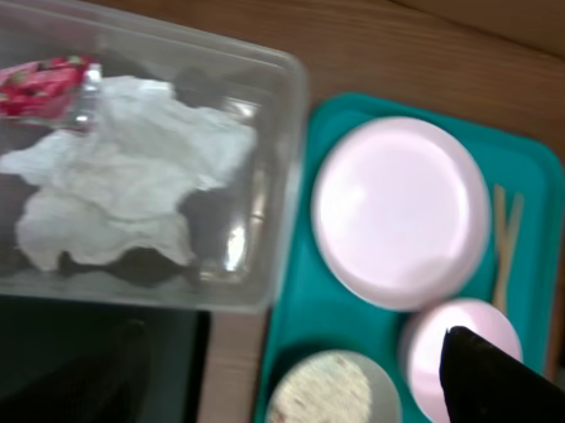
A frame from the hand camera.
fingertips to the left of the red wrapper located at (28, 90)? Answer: No
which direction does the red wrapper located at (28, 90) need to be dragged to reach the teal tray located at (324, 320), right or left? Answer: right
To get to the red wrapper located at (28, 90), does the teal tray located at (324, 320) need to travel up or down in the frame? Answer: up
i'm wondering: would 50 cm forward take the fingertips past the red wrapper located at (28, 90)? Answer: Yes
